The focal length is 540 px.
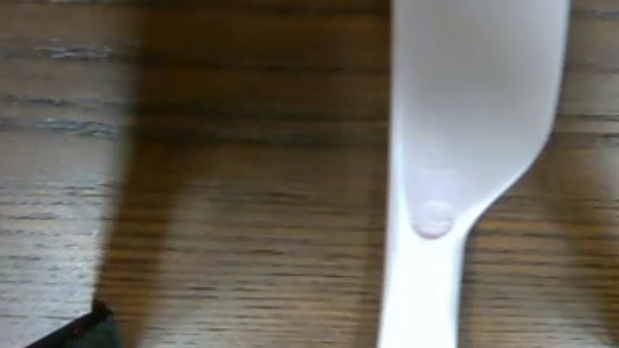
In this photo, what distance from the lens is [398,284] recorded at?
0.091 meters

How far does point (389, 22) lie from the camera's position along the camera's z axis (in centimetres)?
6.9

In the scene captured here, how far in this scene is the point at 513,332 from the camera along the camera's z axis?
3.70 inches

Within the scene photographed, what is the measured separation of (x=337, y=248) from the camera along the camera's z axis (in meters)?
0.088

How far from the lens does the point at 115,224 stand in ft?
0.296

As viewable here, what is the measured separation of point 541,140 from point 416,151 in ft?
0.060

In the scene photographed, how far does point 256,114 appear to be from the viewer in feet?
0.255

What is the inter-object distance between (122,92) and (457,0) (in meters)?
0.048

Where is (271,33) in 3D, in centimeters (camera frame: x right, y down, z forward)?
(-0.5, -1.9, 7.2)

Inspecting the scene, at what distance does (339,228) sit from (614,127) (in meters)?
0.045

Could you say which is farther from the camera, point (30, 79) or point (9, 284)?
point (9, 284)

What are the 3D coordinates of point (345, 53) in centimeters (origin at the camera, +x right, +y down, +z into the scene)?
(0.5, -1.6, 7.2)

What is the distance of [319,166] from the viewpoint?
3.19 inches

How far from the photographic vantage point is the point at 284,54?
0.073 m

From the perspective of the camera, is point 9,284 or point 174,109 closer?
point 174,109

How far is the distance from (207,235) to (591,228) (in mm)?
62

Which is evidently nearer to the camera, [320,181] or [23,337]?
[320,181]

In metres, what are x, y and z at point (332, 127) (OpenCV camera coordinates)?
(0.003, -0.007, 0.077)

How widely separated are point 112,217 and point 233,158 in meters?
0.023

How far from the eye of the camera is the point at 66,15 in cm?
7.4

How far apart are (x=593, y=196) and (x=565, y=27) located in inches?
1.10
